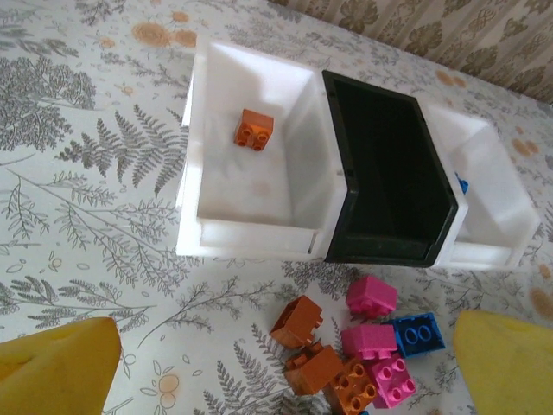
If someone wants to set a spoon beside the blue brick located at 417,332 on the side opposite the gripper, which side, left or right, in the camera's view should they use? right
Suppose a robot labels objects in order along a horizontal pass, and the blue brick located at 417,332 gets a later label than the blocky orange-brown lego located at 300,317. Did it start at the right or left? left
